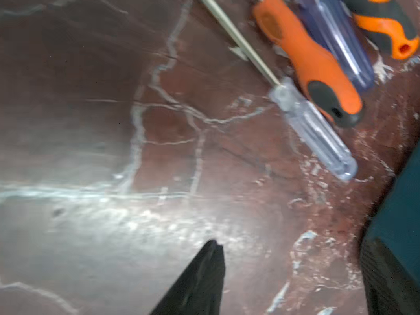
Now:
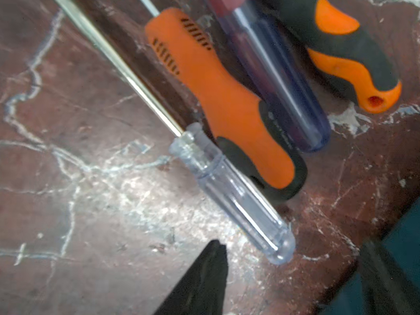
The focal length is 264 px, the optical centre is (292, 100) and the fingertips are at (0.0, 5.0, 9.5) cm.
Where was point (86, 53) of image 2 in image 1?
[205, 30]
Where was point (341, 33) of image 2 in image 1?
[382, 2]
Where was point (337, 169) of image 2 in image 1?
[373, 108]
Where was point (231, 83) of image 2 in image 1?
[313, 42]
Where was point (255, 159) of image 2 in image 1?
[338, 94]
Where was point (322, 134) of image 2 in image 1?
[370, 78]
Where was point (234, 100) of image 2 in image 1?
[318, 53]
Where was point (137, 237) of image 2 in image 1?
[245, 175]
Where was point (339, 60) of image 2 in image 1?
[382, 20]
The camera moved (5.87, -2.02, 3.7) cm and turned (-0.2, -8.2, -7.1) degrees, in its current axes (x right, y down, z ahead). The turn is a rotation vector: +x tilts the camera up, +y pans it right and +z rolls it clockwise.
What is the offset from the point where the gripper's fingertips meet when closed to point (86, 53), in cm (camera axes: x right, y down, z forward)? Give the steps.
Match in image 1: (205, 30)
Lens distortion: small
With the camera's turn undone = (205, 30) rotated by (0.2, 8.2, 7.1) degrees = (254, 24)
Shift in x = 254 - 86 = 168 px
Pixels from centre = 254 - 292 = -38 px
Depth = (focal length · move right - pixels from centre · move ahead) / shift = (264 · 5.87 - (-38) · 3.7) / 168 = (1549.68 - (-140.6)) / 168 = 1690.28 / 168 = 10.1 cm
Right of the camera = (x - centre x) · depth / focal length = (86 - 292) · 10.1 / 264 = -7.9 cm
Down from the camera = (y - centre y) · depth / focal length = (53 - 100) · 10.1 / 264 = -1.8 cm
From the fingertips = (right, down, depth) - fingertips = (-7.9, -1.8, 10.1) - (0.0, 5.0, 9.5) = (-7.9, -6.8, 0.6) cm
Is that point where the fingertips would close? no
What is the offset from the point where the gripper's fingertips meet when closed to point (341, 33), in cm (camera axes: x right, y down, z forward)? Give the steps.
Match in image 1: (382, 2)
Lens distortion: small
With the camera's turn undone = (382, 2) rotated by (0.2, 8.2, 7.1) degrees = (439, 10)
Shift in x = 439 - 341 = 98 px
Pixels from centre = 439 - 292 = 147 px
Depth = (focal length · move right - pixels from centre · move ahead) / shift = (264 · 5.87 - 147 · 3.7) / 98 = (1549.68 - 543.9) / 98 = 1005.78 / 98 = 10.3 cm
Right of the camera ≈ 1.9 cm
Down from the camera ≈ -2.4 cm
From the fingertips = (right, down, depth) - fingertips = (1.9, -2.4, 10.3) - (0.0, 5.0, 9.5) = (1.9, -7.4, 0.8) cm
Is that point where the fingertips would close? no
